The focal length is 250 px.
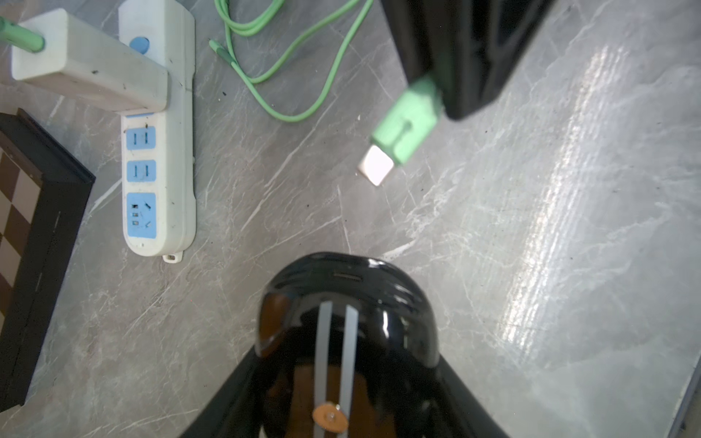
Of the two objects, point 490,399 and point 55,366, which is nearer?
point 490,399

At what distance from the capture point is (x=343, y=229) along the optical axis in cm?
17.5

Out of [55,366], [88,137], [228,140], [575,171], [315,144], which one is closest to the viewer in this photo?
[575,171]

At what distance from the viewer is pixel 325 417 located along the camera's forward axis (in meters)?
0.061

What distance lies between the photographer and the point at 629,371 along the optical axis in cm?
13.0

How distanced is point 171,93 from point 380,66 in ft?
0.525

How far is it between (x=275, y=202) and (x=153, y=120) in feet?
0.361

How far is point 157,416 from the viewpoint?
0.241 meters

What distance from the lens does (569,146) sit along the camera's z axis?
0.134m

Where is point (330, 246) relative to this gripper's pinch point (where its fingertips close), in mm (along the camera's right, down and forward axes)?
(-10, -29, 84)

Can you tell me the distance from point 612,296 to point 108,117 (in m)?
0.420

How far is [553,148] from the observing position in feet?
0.448

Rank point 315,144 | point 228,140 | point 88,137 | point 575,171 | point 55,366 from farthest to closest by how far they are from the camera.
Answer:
1. point 55,366
2. point 88,137
3. point 228,140
4. point 315,144
5. point 575,171

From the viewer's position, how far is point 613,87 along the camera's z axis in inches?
5.03

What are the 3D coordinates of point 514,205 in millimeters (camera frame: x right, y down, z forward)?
(100, -5, 143)

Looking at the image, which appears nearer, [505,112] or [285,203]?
[505,112]

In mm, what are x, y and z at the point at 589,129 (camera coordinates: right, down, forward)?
(132, -43, 131)

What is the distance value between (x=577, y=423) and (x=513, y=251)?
96 millimetres

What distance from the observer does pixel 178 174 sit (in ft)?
0.648

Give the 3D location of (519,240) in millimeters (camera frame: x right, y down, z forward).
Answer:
(103, 14, 143)

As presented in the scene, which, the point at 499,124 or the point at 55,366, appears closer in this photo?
the point at 499,124

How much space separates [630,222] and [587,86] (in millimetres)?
71

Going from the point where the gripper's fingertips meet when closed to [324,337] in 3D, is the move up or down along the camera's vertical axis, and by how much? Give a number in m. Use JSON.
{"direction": "up", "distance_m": 0.021}

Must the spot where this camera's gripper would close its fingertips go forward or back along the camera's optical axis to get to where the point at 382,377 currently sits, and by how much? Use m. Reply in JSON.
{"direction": "back", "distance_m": 0.034}

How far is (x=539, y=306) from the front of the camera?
0.464ft

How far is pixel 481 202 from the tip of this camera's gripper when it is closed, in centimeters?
11.5

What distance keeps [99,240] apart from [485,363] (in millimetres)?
366
